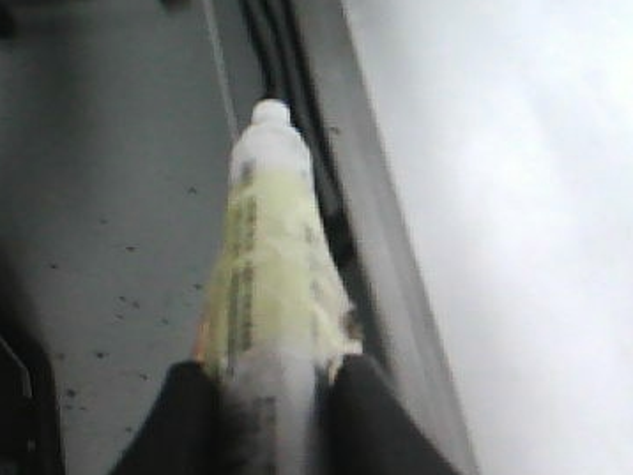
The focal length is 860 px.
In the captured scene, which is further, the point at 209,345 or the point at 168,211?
the point at 168,211

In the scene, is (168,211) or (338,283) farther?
(168,211)

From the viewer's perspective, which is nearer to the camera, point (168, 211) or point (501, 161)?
point (501, 161)

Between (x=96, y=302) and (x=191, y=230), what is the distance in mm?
156

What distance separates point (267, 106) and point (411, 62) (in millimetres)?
136

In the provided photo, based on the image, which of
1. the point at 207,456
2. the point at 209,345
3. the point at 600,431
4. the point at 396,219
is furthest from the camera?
the point at 396,219

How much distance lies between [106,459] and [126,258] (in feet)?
0.83

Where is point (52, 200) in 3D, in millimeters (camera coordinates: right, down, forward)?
(-352, -49, 1135)

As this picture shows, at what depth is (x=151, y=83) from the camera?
1.21 meters

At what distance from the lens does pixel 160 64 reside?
121.8cm

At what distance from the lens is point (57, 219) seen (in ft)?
3.70

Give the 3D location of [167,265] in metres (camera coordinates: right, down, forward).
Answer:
(-0.196, 0.037, 1.130)

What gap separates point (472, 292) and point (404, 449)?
18.9 centimetres

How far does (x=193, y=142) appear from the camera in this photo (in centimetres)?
119.0

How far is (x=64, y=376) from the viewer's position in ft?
3.50

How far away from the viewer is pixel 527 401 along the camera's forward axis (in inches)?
10.32

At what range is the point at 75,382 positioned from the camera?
106.5cm

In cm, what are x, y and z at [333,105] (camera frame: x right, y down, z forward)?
(0.6, -4.7, 30.8)

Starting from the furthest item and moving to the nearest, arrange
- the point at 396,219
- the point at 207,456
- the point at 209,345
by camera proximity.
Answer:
the point at 396,219, the point at 209,345, the point at 207,456

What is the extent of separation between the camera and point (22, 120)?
3.819 feet

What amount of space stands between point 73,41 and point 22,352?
0.47 metres

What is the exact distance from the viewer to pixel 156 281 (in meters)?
1.12

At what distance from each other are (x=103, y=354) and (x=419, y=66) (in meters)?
0.87
